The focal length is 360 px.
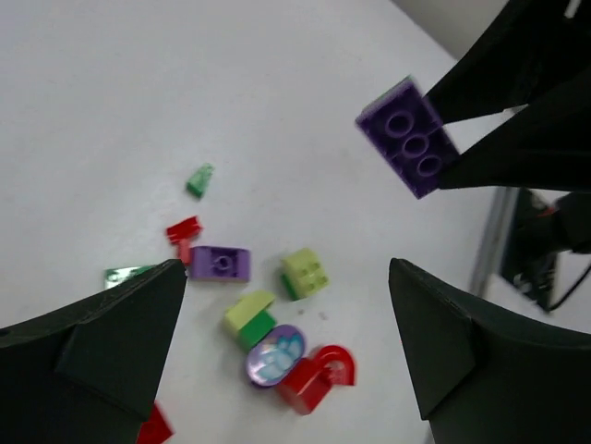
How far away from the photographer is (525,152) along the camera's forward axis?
0.564ft

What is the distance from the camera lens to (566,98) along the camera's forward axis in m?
0.150

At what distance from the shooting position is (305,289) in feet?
1.194

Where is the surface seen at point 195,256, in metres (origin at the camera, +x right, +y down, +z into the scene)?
(-0.100, 0.029, 0.350)

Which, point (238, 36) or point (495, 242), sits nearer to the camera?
point (238, 36)

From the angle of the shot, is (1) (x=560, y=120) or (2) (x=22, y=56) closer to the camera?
(1) (x=560, y=120)

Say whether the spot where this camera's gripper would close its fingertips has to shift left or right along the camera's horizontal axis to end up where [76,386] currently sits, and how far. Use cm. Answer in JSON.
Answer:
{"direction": "left", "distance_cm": 4.3}

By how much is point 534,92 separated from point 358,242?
10.69 inches

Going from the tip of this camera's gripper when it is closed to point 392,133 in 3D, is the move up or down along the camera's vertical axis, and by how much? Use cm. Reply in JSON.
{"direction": "up", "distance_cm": 6.1}

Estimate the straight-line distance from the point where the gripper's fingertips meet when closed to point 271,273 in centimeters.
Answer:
25.0

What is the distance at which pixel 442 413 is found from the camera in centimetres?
9.4

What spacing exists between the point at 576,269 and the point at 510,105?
563 mm

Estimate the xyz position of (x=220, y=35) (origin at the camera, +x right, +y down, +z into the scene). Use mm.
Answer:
(-100, -246, 461)

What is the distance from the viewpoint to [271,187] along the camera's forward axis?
0.427 meters

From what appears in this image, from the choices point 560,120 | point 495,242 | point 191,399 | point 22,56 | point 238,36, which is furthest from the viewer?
point 495,242

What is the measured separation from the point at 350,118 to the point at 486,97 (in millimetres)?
314

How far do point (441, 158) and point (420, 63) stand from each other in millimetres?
522

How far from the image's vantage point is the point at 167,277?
0.131 meters

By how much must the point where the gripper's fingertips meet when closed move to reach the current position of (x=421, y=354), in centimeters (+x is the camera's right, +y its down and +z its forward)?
(4.3, 2.3, -4.0)

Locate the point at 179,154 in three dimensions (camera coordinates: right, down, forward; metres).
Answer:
(-0.129, -0.078, 0.392)

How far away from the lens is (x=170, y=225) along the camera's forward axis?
14.40 inches

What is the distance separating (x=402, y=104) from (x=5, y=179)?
0.345 meters

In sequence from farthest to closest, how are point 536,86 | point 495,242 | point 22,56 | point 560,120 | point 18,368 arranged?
point 495,242
point 22,56
point 536,86
point 560,120
point 18,368

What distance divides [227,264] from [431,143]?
0.784 feet

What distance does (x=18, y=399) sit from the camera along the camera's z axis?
0.063 meters

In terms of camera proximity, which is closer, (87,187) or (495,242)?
(87,187)

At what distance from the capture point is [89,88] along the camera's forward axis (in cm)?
37.2
